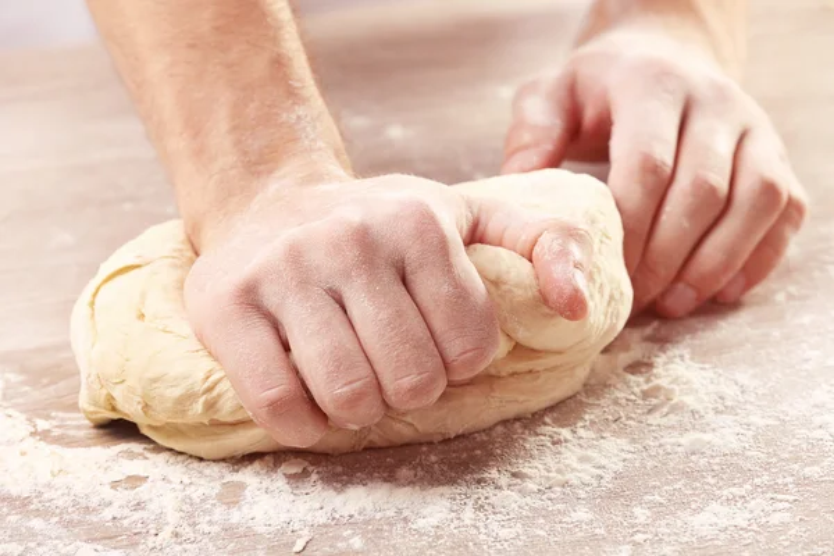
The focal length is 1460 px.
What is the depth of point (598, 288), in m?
0.521
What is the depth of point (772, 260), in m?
0.589
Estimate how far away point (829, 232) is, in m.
0.636
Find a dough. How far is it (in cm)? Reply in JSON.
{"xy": [209, 407], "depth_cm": 50.0}
